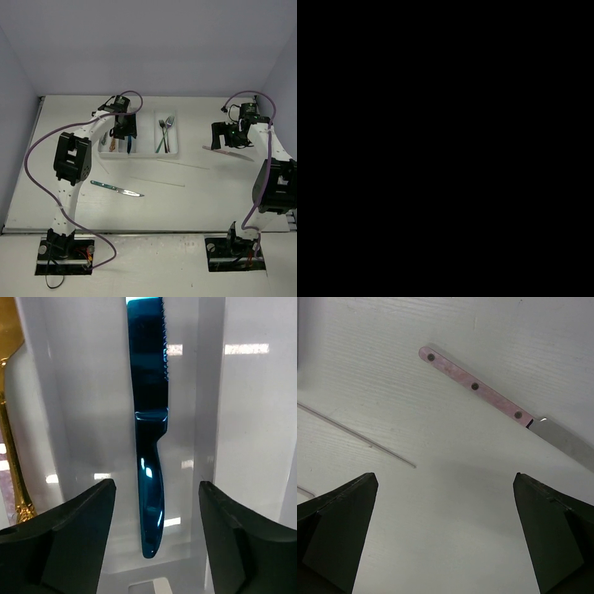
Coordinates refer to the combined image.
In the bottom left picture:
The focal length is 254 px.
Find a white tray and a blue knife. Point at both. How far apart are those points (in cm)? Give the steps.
White tray: at (205, 394), depth ~ 15.0 cm
Blue knife: at (151, 458), depth ~ 15.4 cm
Difference in the image plane ~ 5.0 cm
Depth difference = 15.4 - 15.0 = 0.4 cm
Distance = sqrt(difference in the image plane**2 + depth difference**2) = sqrt(5.0**2 + 0.4**2) = 5.0 cm
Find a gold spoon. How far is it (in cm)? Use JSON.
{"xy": [0, 407], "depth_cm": 12.0}
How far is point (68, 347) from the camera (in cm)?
12.1
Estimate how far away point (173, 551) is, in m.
0.20
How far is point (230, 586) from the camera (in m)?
0.08
